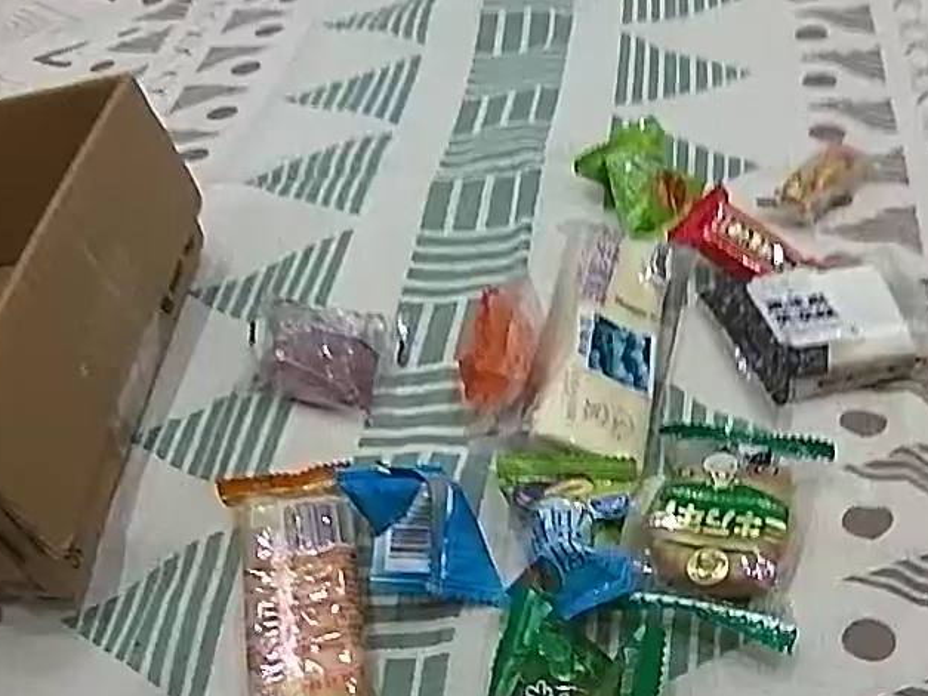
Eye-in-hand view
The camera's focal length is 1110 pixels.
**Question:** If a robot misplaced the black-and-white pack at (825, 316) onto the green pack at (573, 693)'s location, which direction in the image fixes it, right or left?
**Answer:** right

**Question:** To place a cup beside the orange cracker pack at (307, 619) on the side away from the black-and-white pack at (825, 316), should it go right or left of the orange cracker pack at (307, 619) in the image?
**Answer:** left

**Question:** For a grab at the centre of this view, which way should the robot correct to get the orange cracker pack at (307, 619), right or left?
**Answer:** left

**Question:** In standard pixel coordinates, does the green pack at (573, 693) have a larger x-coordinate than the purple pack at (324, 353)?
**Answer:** yes

